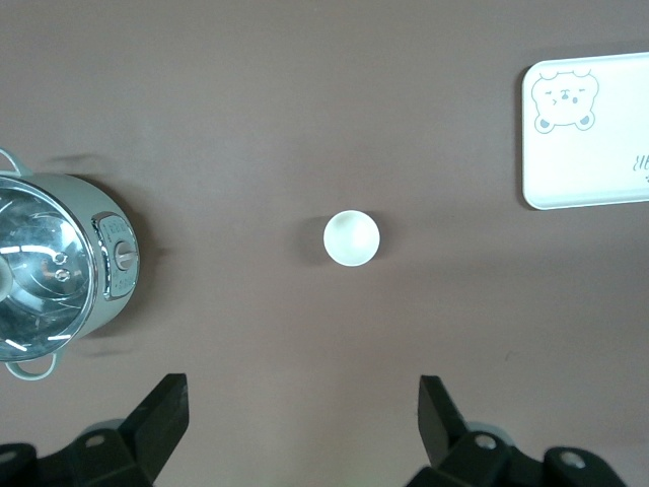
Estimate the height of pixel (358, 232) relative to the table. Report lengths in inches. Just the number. 2.1
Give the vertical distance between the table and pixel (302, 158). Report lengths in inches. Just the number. 0.0
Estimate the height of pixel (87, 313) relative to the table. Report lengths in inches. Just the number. 5.4
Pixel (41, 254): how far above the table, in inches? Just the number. 2.8
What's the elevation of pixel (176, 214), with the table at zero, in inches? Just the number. 0.0
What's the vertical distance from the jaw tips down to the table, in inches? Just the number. 18.4
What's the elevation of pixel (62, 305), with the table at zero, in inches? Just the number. 2.8
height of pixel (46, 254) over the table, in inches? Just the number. 2.8
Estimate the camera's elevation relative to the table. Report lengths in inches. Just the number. 24.5
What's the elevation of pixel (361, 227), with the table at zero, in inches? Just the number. 2.3
